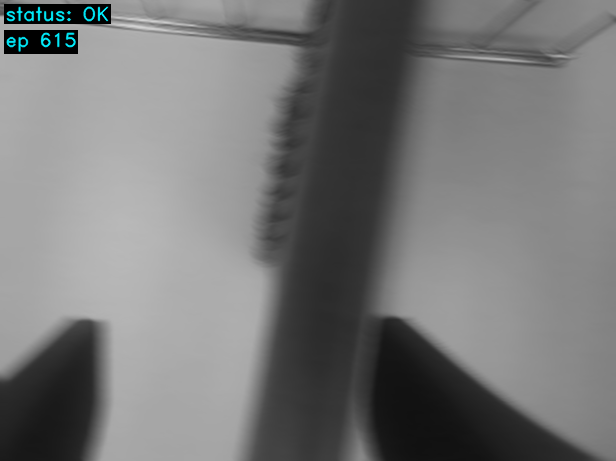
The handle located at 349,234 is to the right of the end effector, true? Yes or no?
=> yes
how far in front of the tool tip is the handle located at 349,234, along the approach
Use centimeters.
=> 6.4
